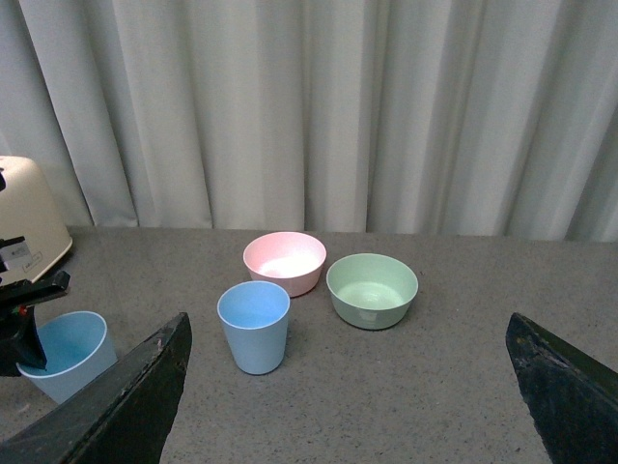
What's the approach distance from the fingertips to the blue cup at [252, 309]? 0.272 m
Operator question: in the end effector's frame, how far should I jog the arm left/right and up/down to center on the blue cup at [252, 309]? left 0.076 m and down 0.230 m
